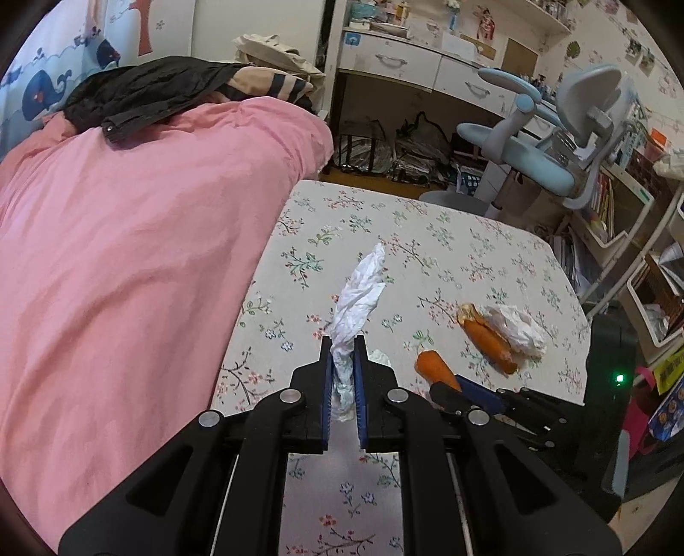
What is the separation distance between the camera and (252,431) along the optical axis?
0.061 metres

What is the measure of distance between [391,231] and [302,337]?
0.197 m

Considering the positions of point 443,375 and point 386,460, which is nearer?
point 386,460

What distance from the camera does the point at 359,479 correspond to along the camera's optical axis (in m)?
0.149

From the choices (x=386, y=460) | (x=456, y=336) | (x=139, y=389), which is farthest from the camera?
(x=456, y=336)

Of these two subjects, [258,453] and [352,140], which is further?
[352,140]

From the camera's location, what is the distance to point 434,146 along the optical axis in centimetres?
138.7

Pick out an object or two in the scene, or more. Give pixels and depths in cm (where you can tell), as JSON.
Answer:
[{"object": "blue desk chair", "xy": [547, 141], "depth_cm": 66.8}, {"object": "pink duvet", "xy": [128, 257], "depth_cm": 17.1}, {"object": "crumpled white tissue", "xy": [359, 295]}, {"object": "floral tablecloth", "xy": [449, 244], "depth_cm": 35.5}, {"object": "black garment", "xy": [141, 94]}]

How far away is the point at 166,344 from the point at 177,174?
0.231 metres

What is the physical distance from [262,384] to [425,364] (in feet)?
0.445

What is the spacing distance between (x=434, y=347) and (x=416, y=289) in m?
0.072

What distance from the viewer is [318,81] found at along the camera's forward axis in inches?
30.97

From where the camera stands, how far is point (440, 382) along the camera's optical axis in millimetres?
187

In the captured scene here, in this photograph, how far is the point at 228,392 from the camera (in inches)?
6.90

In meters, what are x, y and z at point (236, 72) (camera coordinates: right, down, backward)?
(-0.264, -0.520, -0.479)

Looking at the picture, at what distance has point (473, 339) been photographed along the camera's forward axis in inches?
9.69

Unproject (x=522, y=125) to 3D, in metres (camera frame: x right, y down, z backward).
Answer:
(0.456, -0.381, -0.459)

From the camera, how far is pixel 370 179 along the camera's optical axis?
1.392 metres
